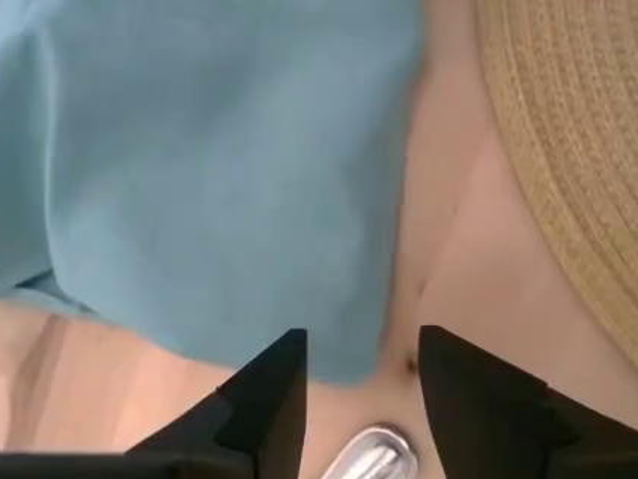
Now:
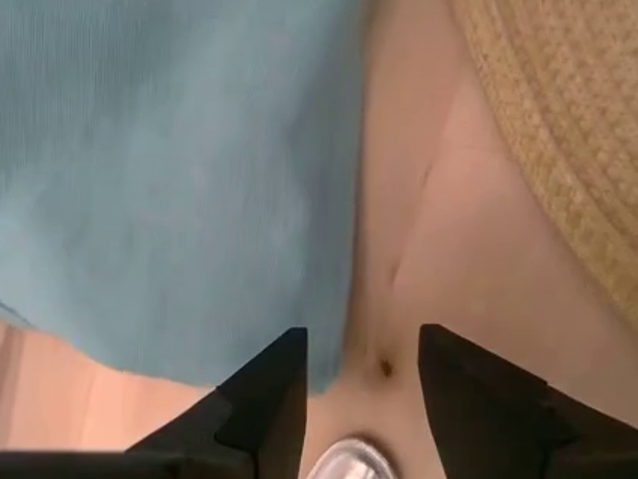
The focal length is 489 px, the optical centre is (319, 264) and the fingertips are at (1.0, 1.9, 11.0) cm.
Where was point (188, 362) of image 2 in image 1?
[238, 351]
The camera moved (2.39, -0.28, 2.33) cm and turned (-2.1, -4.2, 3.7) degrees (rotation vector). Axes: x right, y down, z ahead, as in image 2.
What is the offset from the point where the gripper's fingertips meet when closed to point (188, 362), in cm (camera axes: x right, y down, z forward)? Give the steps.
Match in image 1: (238, 351)
Lens distortion: small
Corrected for the turn = (238, 351) rotated by (2.1, 4.2, -3.7) degrees = (280, 336)
Shift in x = 280 - 188 = 92 px
Pixels from centre = 280 - 319 = -39 px
Depth = (focal length * move right - pixels from centre * move ahead) / shift = (489 * 2.39 - (-39) * 2.33) / 92 = (1168.71 - (-90.87)) / 92 = 1259.58 / 92 = 13.7 cm
Right of the camera = (x - centre x) * depth / focal length = (188 - 319) * 13.7 / 489 = -3.7 cm
Down from the camera = (y - centre y) * depth / focal length = (362 - 264) * 13.7 / 489 = 2.7 cm
Offset = (right, down, depth) - fingertips = (-3.7, 2.7, 13.7) - (1.0, 1.9, 11.0) = (-4.7, 0.8, 2.7) cm
Would closing now pinch that exact spot? no
